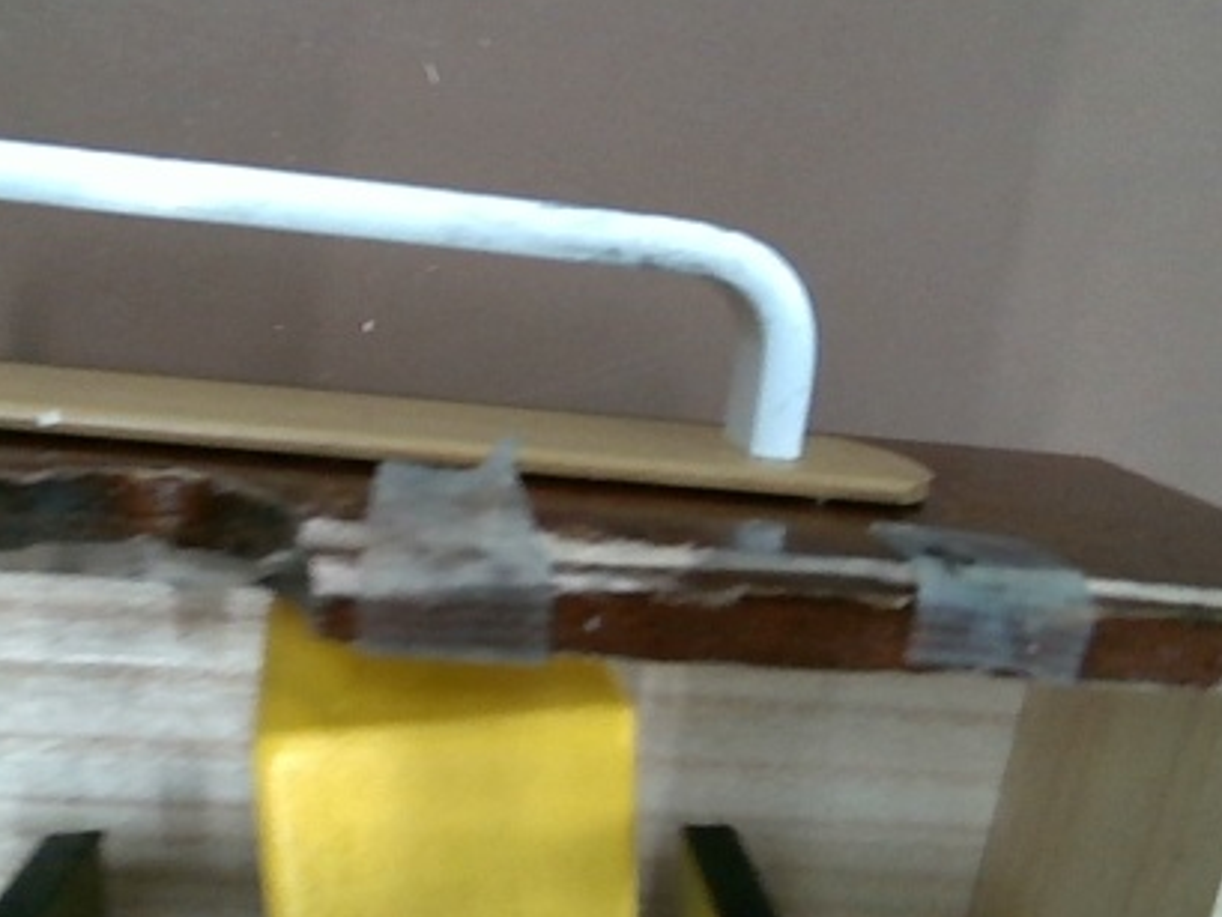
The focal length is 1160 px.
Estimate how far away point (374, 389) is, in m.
0.305
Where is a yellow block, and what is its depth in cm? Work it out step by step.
Pixel: (446, 804)
Opposite edges: (262, 831), (632, 823)
Span in pixels = sqrt((632 - 262)^2 + (831 - 823)^2) = 370 px
Actual span: about 4.6 cm
Depth = focal length * actual span / span in pixels = 1160 * 4.6 / 370 = 14.4 cm
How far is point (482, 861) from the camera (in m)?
0.142
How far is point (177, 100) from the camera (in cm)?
27.7
